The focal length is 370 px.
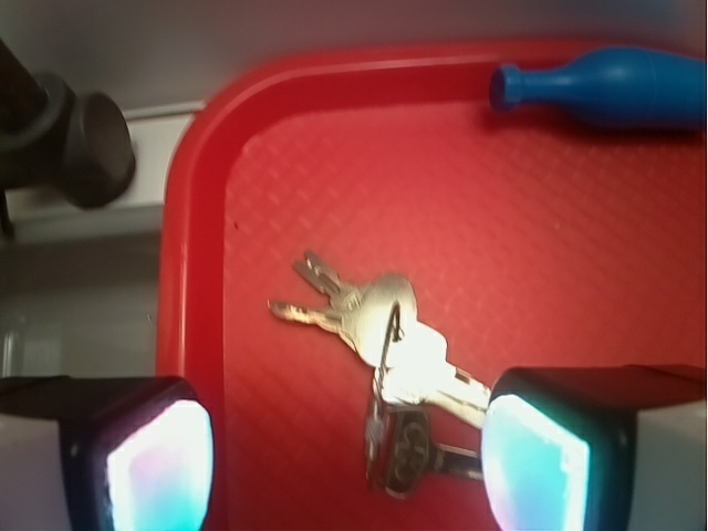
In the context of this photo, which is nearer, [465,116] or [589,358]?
[589,358]

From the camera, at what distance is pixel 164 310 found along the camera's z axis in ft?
0.40

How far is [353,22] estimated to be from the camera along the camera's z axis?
5.97 inches

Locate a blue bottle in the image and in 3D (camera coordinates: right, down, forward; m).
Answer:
[610,86], at (0.107, -0.072, 0.131)

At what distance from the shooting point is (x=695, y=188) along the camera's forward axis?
0.14 m

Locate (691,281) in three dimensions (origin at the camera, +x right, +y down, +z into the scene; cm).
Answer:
(13.9, 0.4, 12.9)

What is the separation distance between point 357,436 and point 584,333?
0.09 meters

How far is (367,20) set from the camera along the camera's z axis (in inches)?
5.96

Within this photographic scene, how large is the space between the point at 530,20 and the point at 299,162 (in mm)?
120

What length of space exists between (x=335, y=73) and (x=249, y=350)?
0.387 ft

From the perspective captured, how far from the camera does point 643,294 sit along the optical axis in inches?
5.08

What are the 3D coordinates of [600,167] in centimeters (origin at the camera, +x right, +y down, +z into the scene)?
(10.9, -4.3, 14.4)

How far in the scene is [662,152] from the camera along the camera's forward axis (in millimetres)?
144

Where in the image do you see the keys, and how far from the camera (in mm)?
[391, 365], 124 mm

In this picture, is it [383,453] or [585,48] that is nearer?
[383,453]

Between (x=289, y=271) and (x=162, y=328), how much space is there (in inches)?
1.90

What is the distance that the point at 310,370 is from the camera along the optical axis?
12.9 centimetres

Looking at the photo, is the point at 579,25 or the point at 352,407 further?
the point at 579,25

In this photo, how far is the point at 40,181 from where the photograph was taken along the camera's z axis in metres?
0.14
